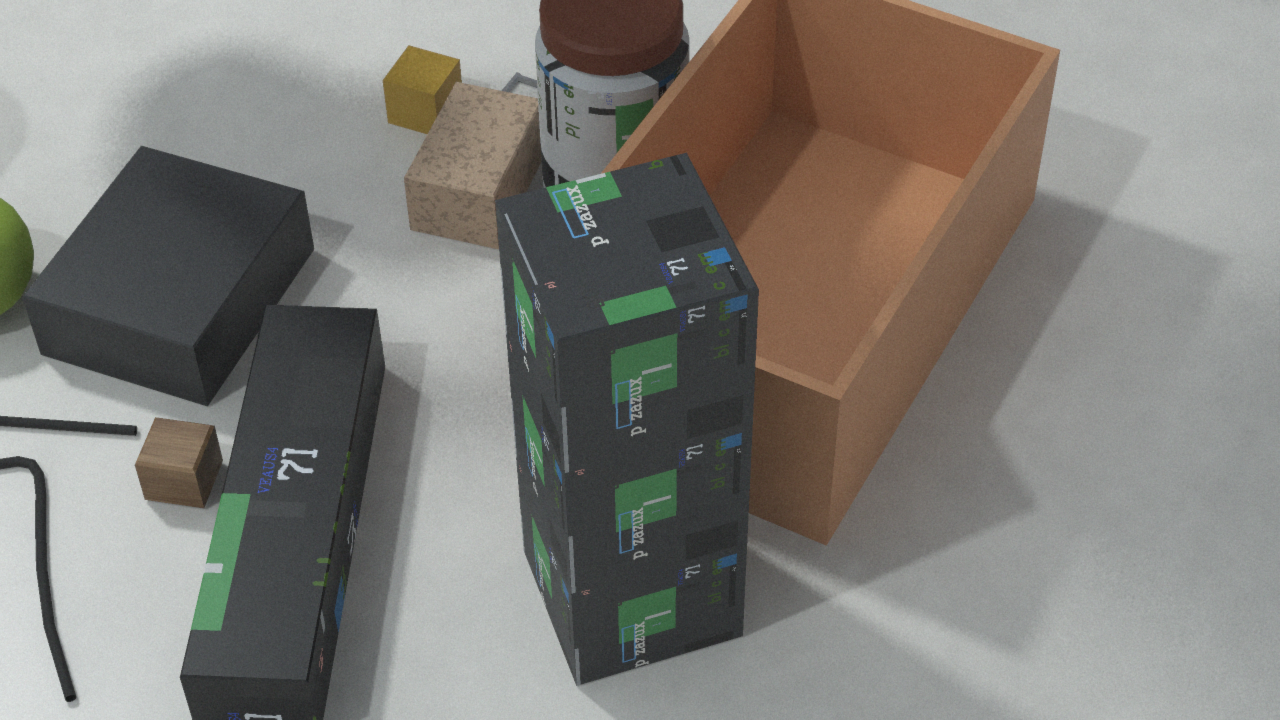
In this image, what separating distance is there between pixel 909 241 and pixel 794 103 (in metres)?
0.093

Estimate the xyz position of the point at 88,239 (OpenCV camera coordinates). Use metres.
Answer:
(-0.232, -0.051, 0.926)

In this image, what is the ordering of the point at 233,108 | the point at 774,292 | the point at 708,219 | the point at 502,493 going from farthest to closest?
the point at 233,108, the point at 774,292, the point at 502,493, the point at 708,219

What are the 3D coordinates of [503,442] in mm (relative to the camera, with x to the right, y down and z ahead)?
(-56, 34, 900)

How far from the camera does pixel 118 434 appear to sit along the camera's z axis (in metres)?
0.902

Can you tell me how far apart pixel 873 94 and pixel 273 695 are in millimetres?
390

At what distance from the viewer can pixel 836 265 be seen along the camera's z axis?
960 mm

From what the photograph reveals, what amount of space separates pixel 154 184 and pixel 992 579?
39.3 centimetres

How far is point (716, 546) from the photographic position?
0.785m

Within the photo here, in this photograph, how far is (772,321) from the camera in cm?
93.8

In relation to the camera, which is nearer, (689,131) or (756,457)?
(756,457)

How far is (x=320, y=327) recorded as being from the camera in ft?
2.924

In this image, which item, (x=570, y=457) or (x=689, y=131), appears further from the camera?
(x=689, y=131)

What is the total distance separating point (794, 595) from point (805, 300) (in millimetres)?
153

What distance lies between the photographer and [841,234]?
972 mm

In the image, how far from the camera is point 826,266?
0.959 metres

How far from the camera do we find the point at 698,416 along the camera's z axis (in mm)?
727
